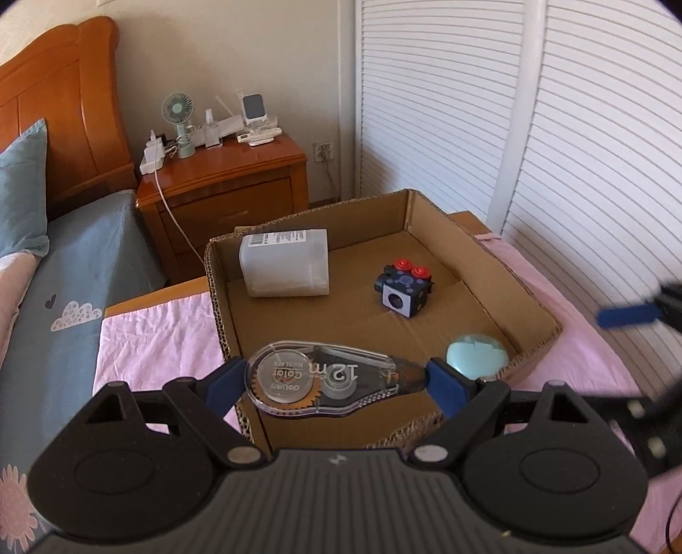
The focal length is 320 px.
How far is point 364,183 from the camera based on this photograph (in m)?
1.297

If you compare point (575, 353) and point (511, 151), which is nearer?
point (575, 353)

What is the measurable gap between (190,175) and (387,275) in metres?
0.675

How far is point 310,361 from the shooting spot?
13.9 cm

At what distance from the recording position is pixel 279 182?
0.829 m

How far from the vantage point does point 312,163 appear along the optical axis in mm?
1252

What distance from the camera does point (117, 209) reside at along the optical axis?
26.88 inches

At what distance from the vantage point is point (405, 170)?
0.980 meters

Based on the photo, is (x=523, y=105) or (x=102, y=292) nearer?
(x=523, y=105)

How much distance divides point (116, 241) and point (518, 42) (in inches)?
36.96

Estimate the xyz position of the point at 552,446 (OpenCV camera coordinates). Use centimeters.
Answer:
(4.9, 3.6, 5.3)

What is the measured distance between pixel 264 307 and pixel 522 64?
597 millimetres

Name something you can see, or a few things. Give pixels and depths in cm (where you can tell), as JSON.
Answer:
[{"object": "white plastic bottle", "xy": [284, 268], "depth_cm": 29.6}, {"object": "cardboard box", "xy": [533, 294]}, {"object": "wooden nightstand", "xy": [222, 188], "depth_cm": 75.8}, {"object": "pale blue ball", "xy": [478, 357], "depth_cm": 24.3}, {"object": "clear correction tape dispenser", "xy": [328, 377]}, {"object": "bed", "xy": [77, 264], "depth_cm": 53.1}]

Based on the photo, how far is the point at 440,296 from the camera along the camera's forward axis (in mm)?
316

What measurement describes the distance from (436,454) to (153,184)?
2.928 feet

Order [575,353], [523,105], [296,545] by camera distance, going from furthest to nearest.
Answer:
[523,105] > [575,353] > [296,545]

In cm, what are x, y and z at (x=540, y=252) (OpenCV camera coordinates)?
(40.7, -6.6, 54.2)

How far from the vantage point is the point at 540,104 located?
0.413 m
